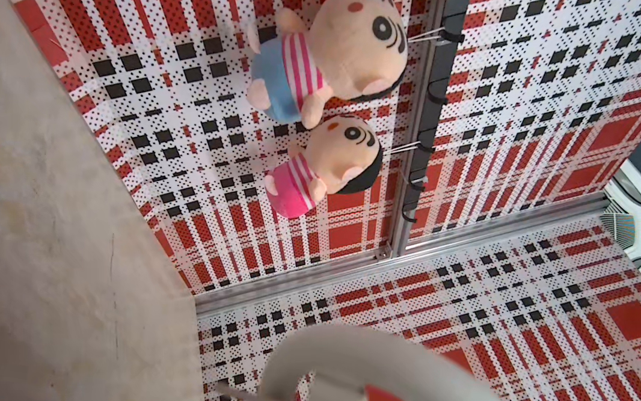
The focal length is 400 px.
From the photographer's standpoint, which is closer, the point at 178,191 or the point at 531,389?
the point at 178,191

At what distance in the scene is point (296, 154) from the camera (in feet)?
1.994

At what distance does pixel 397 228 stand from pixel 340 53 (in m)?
0.449

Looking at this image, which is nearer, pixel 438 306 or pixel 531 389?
pixel 531 389

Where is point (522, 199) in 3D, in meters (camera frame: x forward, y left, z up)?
(0.926, -0.429, -0.006)

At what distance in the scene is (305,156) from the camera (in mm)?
590

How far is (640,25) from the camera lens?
66.1 centimetres

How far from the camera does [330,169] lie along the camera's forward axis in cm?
56.2

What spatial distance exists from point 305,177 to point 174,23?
0.236m

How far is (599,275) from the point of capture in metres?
0.909

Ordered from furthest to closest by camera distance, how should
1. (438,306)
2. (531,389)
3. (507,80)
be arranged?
1. (438,306)
2. (531,389)
3. (507,80)

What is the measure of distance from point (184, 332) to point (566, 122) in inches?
29.53

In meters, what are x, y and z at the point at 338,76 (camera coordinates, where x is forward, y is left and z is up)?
(0.452, -0.017, 0.119)

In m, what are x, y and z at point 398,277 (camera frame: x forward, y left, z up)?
(0.917, -0.172, -0.166)

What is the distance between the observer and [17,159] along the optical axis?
0.314 m

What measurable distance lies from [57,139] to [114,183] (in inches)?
5.02

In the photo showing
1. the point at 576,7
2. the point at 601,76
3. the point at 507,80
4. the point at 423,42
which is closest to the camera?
the point at 423,42

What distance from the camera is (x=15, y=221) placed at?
0.288m

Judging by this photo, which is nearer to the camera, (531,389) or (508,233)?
(531,389)

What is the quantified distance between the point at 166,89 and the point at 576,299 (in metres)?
0.872

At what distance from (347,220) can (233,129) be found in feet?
1.031

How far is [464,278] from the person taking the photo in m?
0.911

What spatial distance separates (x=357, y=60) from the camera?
1.445 feet
